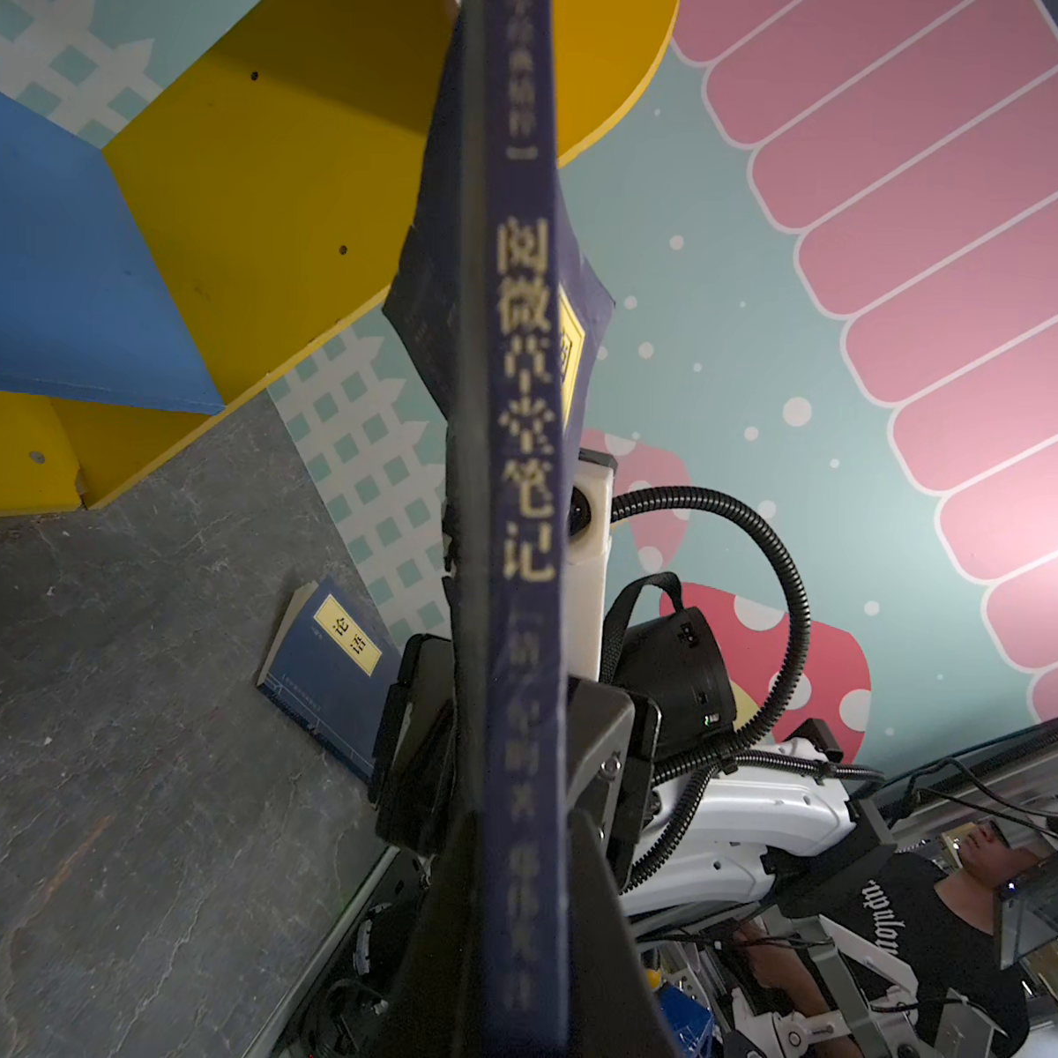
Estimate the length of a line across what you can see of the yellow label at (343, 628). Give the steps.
Physical size ≈ 8.6 cm
Opposite edges: (320, 604), (376, 664)
Size in the image = √((376 - 320)² + (664 - 604)²) = 82 px
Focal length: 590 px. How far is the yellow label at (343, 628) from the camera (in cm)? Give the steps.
Distance = focal length × physical size / size in the image = 590 × 8.6 / 82 = 61.9 cm
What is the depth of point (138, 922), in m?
0.347
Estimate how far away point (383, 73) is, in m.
0.376
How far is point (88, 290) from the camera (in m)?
0.351
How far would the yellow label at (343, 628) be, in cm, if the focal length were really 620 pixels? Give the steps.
Distance = focal length × physical size / size in the image = 620 × 8.6 / 82 = 65.0 cm
